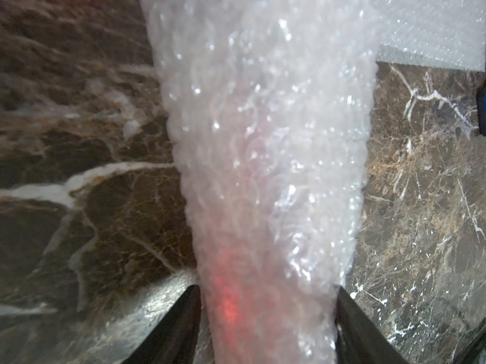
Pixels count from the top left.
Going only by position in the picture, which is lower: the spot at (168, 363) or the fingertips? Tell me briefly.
The spot at (168, 363) is lower in the picture.
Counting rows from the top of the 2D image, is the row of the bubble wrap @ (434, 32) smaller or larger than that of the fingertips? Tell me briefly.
The row number is smaller for the bubble wrap @ (434, 32).
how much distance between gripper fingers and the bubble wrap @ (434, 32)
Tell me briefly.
The straight-line distance between the gripper tips and the bubble wrap @ (434, 32) is 0.268 metres.
